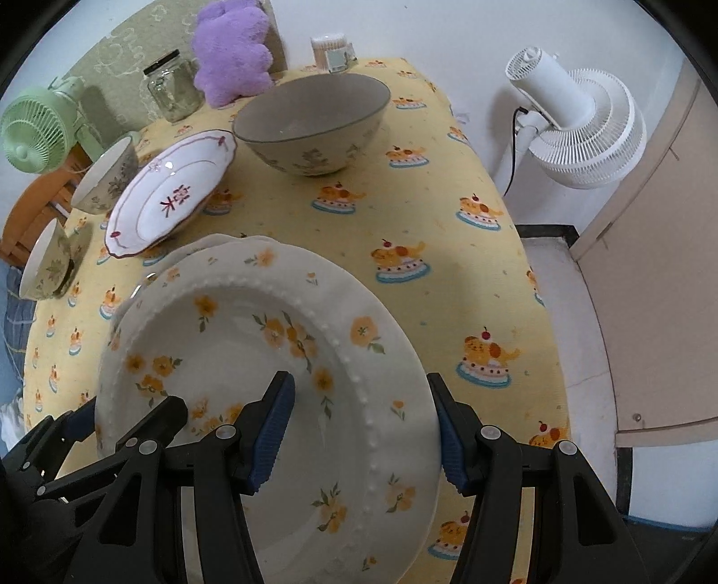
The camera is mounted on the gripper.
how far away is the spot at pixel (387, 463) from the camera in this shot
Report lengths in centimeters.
It's about 8.5 cm away.

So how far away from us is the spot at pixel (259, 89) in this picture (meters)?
Close to 0.312 m.

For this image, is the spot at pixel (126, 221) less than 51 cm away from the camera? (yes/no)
Yes.

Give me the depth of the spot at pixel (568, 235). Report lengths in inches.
The spot at pixel (568, 235) sits about 37.3 in away.

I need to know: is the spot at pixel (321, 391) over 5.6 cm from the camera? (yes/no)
Yes.

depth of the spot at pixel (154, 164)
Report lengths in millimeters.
About 239 mm.

